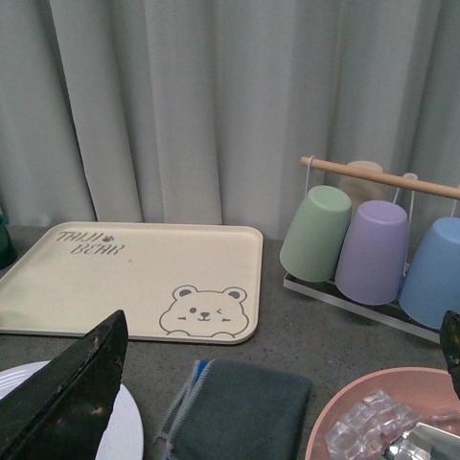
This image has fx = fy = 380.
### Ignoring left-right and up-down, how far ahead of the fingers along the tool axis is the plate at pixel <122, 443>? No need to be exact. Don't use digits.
Thirteen centimetres.

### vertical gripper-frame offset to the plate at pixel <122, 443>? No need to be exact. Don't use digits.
Twenty-seven centimetres down.

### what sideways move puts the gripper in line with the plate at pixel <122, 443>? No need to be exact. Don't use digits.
Twelve centimetres left.

